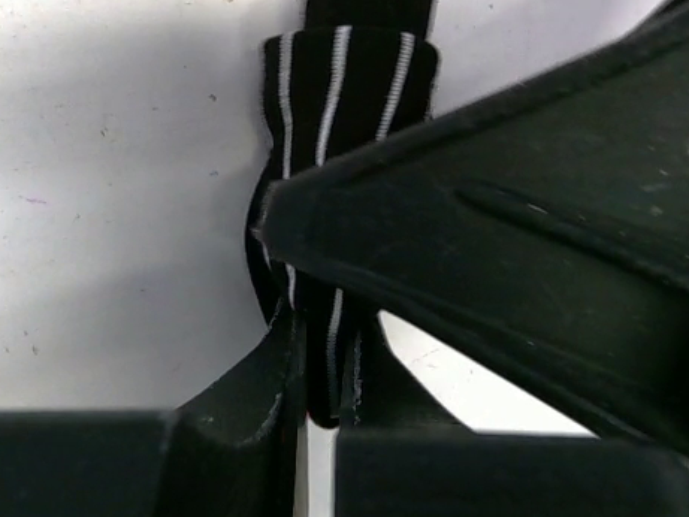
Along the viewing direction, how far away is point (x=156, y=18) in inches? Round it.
around 5 in
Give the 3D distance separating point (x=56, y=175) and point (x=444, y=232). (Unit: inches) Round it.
around 3 in
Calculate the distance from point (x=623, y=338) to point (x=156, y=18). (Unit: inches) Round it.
around 4 in
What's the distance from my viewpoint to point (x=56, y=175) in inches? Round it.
around 5 in
